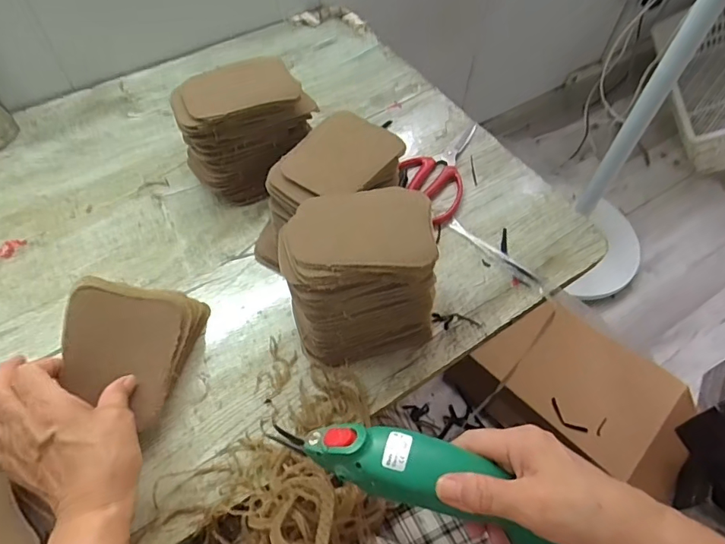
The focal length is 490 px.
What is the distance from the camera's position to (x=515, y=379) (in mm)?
905

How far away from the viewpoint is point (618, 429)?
2.862 ft

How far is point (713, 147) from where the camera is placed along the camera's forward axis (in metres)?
1.320

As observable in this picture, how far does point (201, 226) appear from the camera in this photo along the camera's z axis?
568 millimetres

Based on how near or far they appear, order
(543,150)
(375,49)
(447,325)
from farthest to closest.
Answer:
(543,150) → (375,49) → (447,325)

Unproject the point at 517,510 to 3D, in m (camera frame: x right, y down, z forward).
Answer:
(0.091, 0.141, 0.291)

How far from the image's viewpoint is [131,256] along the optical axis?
0.541 meters

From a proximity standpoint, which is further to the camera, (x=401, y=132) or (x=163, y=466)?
(x=401, y=132)

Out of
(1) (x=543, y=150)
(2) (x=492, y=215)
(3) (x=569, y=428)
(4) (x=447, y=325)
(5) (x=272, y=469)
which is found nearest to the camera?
(5) (x=272, y=469)

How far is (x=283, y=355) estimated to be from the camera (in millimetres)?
476

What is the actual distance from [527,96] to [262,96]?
4.415 ft

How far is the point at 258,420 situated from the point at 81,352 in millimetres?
156

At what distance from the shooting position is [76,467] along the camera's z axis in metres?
0.326

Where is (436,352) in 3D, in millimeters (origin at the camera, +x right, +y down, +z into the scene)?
(73, 79, 482)

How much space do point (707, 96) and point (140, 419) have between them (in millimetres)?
1824

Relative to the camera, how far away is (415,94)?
0.711m

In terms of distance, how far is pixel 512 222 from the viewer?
0.582 metres

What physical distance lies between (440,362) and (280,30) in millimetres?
616

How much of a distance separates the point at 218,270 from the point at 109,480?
25.2 cm

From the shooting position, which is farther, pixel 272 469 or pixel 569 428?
pixel 569 428

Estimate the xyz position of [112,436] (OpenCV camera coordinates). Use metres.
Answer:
(-0.174, 0.115, 0.342)

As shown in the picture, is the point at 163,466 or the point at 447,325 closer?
the point at 163,466

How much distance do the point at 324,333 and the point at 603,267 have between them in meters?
1.006
